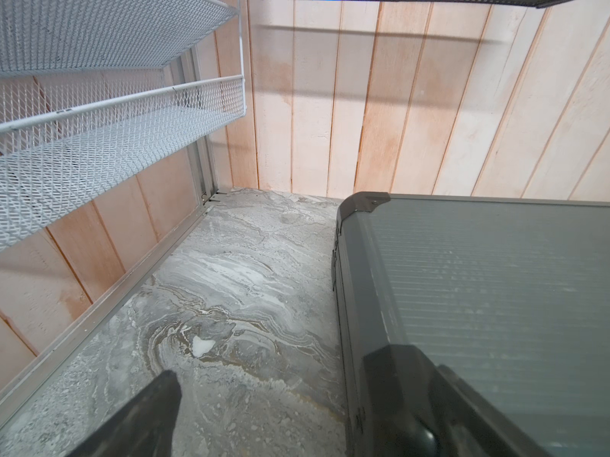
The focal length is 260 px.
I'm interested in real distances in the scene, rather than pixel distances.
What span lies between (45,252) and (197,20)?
0.28 m

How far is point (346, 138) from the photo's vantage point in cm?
42.1

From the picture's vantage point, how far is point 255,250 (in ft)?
1.11

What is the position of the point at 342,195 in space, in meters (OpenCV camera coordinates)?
(0.069, -0.055, 0.472)

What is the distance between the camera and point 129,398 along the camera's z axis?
0.19 metres

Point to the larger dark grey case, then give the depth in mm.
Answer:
(520, 301), 148 mm

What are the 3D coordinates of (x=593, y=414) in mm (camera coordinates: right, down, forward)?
(118, 71, 103)

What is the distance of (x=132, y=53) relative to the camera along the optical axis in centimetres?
27.2

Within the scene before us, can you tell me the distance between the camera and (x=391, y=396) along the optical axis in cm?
10.8

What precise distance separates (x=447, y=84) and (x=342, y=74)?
0.485 feet

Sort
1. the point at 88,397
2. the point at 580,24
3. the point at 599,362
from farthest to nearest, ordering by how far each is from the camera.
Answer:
1. the point at 580,24
2. the point at 88,397
3. the point at 599,362

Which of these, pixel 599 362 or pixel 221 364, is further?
pixel 221 364

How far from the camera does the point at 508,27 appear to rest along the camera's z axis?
32.5 centimetres

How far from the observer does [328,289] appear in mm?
286

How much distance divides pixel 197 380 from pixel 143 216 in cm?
23.7

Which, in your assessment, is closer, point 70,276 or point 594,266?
point 594,266

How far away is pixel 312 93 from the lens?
390 millimetres

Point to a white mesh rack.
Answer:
[64, 138]

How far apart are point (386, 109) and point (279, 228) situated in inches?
9.14
